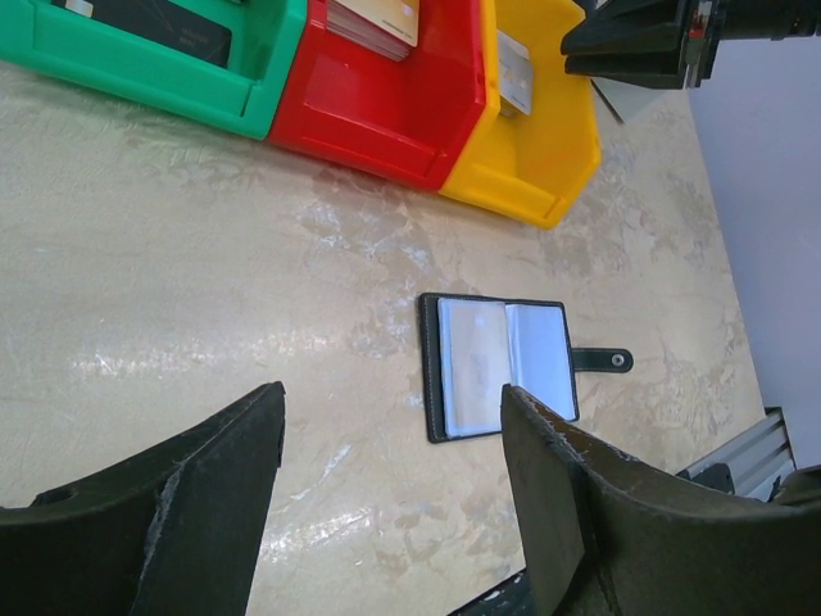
how much left or right till im lined up with the card holder seen at [534, 330]
[inches] Roughly is fine. Format: JSON Count right as positive. -> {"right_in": 4}
Sideways move to line up with the dark card seen at [160, 22], please. [inches] Roughly is fine. Format: JSON Use signs: + is right. -> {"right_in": -5}
How far ahead along the tool axis is the card holder seen at [534, 330] from the TCP? [inches] Roughly is fine. Format: JSON -> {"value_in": 7}
The red bin seen at [426, 121] closer than 7 in to the fingertips? Format: JSON -> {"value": false}
